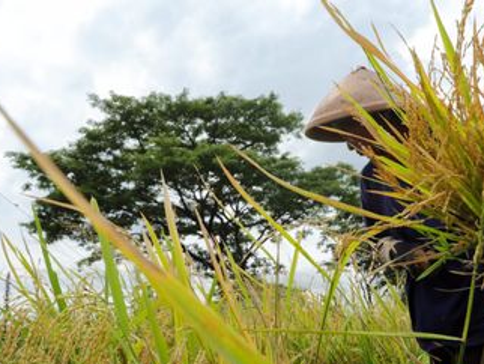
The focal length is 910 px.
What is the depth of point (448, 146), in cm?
206.1
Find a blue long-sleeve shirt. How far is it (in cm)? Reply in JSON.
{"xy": [447, 286], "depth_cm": 314.1}
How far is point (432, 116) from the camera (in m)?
2.097
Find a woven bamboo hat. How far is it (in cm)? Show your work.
Location: (343, 106)
Opposite edges: (308, 137), (378, 78)
Apparent span = sqrt((378 - 308)^2 + (137 - 78)^2) = 92 px
True span: about 30.4 cm
Depth = focal length * true span / apparent span = 910 * 30.4 / 92 = 300.7 cm
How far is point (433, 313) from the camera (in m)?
3.143
